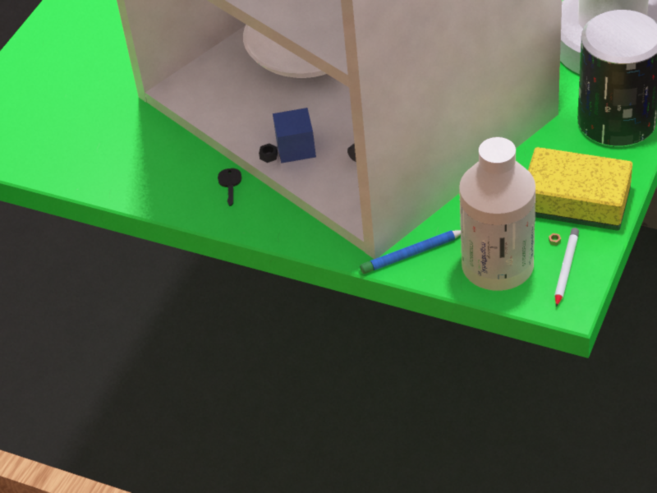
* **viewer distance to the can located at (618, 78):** 1.42 m.
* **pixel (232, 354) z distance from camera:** 2.14 m.
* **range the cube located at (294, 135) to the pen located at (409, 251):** 0.16 m.
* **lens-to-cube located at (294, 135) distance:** 1.46 m.
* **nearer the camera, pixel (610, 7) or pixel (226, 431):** Pixel (610, 7).
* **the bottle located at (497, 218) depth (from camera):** 1.31 m.
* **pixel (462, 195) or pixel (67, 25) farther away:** Pixel (67, 25).
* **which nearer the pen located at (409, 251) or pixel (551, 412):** The pen located at (409, 251).
